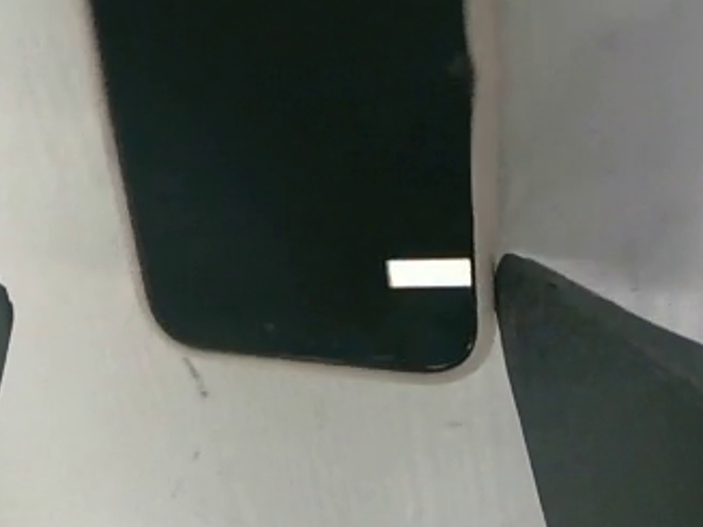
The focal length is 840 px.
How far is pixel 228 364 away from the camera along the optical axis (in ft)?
0.657

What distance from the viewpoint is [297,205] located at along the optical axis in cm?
16.7

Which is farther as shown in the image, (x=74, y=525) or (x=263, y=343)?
(x=74, y=525)

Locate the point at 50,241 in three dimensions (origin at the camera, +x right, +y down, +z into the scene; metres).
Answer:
(-0.073, -0.005, 0.199)

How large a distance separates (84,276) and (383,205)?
82 millimetres

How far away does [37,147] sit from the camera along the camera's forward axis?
187 mm

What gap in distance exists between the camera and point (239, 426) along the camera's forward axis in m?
0.209

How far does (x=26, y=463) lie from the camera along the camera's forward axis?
0.240 m

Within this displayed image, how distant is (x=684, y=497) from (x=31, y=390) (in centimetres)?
18.1

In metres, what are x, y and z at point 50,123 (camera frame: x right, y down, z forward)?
(-0.068, -0.032, 0.183)

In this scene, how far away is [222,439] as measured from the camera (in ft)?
0.696

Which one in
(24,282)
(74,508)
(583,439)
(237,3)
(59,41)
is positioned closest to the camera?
(583,439)

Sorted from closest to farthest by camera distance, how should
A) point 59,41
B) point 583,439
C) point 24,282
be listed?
1. point 583,439
2. point 59,41
3. point 24,282

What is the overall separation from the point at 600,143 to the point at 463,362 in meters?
0.051

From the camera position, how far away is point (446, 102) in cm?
14.7

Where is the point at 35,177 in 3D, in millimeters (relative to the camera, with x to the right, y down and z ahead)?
(-75, -20, 191)

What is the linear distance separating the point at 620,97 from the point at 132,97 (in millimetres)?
93

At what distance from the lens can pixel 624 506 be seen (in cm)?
10.5

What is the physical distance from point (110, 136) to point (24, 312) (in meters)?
0.063

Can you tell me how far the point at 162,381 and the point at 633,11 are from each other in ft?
0.447

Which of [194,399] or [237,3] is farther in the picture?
[194,399]

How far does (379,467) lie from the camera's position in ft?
0.663

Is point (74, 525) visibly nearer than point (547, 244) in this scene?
No
